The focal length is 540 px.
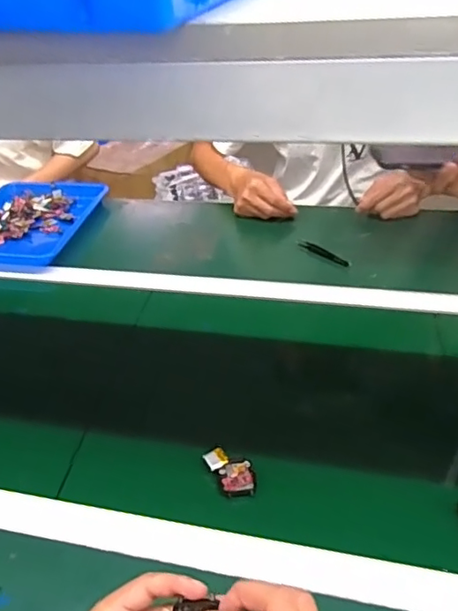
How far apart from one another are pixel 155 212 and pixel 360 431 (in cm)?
59.2

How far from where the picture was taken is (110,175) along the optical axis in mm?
2278

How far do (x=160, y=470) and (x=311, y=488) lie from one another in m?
0.153

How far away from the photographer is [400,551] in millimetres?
496

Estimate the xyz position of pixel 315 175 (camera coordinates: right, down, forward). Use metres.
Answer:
(0.158, -0.249, 1.110)

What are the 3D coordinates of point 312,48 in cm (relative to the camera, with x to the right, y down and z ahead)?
(3.6, -11.7, 26.7)

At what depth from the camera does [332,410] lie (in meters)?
1.145

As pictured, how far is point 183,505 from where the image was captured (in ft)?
1.697

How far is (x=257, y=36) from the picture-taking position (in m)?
0.264

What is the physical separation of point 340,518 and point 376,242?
609 millimetres

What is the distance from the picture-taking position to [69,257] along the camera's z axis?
89.1 centimetres

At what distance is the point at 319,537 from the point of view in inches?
19.86

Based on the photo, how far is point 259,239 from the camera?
3.333ft

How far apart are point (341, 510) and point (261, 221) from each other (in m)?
0.598

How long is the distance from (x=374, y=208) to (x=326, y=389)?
0.387 m

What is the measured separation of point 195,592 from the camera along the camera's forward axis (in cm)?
35.4

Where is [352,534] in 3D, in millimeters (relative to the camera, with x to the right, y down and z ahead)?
(110, 214, 505)
